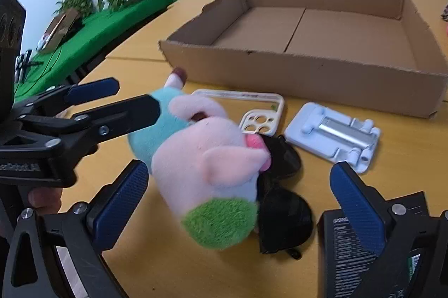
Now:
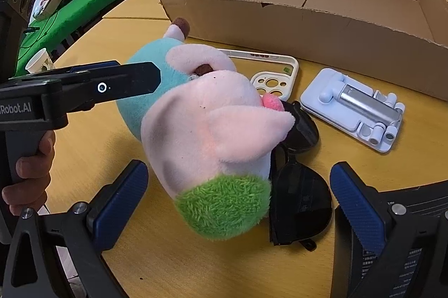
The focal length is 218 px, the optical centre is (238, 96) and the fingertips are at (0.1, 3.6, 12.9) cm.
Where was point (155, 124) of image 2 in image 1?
[163, 161]
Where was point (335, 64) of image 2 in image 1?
[318, 97]
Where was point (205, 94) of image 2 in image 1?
[201, 137]
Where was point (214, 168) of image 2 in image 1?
[209, 193]
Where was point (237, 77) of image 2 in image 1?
[226, 123]
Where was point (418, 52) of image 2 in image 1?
[390, 81]
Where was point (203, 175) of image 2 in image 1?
[201, 198]
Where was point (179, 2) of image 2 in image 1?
[176, 50]
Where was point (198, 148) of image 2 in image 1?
[197, 179]
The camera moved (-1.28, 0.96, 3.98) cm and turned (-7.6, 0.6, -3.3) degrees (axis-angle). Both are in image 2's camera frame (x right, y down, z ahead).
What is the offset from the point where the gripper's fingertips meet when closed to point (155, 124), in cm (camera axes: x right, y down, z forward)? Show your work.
Match in image 1: (163, 161)
Lens distortion: small
With the camera's turn undone = (163, 161) rotated by (7.6, -0.6, 3.3) degrees = (160, 126)
Disparity in x = 160 − 155 = 5 px, too small to triangulate
Depth by eye ≈ 12.8 cm
Right of the camera ≈ -5.1 cm
Down from the camera ≈ 1.7 cm
From the fingertips = (right, down, depth) − fingertips = (-5.1, 1.7, 12.8) − (0.1, 3.6, 12.9) = (-5.2, -1.9, -0.1) cm
Is that point where the fingertips would close? no
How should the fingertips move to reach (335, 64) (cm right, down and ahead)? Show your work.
Match in image 1: (318, 97)
Lens distortion: too large to triangulate
Depth by eye ≈ 24.3 cm
Right of the camera ≈ 11.7 cm
Down from the camera ≈ -3.9 cm
From the fingertips = (right, down, depth) − fingertips = (11.7, -3.9, 24.3) − (0.1, 3.6, 12.9) = (11.6, -7.5, 11.4) cm
Is that point where the fingertips would close? no
